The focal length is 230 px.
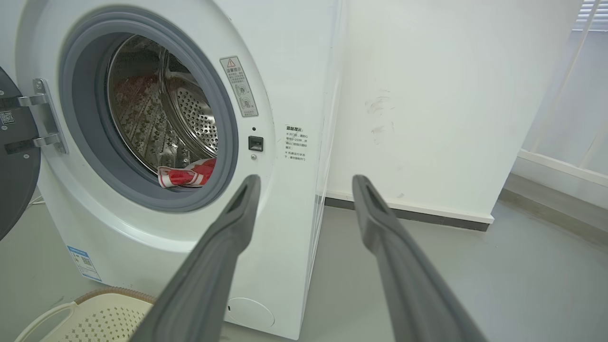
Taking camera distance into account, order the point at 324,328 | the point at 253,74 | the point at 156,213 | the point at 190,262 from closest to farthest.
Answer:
the point at 190,262, the point at 253,74, the point at 156,213, the point at 324,328

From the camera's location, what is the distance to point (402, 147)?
0.90 m

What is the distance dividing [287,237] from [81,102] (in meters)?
0.45

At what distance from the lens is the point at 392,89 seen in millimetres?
830

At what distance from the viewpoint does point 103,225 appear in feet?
1.60

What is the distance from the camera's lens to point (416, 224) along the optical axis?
980 millimetres

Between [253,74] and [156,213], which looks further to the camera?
[156,213]

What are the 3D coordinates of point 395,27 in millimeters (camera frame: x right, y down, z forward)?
(305, -460, 754)

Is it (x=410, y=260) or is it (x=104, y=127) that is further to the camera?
(x=104, y=127)

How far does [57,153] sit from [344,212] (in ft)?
3.03

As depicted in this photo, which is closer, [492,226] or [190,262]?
[190,262]

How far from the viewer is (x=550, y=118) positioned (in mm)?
1107

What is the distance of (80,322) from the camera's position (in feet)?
1.45

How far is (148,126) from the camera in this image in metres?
0.70

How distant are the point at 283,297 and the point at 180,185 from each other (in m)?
0.33

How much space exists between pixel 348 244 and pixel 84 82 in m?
0.84

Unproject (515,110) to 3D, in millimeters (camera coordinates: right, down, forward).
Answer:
(728, -195, 772)

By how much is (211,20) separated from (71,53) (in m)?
0.26

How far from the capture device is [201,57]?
318mm

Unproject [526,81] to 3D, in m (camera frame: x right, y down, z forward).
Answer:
(0.733, -0.282, 0.734)

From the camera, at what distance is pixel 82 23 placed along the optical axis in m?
0.33

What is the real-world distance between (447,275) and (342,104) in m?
0.68

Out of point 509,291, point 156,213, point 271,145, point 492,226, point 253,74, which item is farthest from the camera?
point 492,226
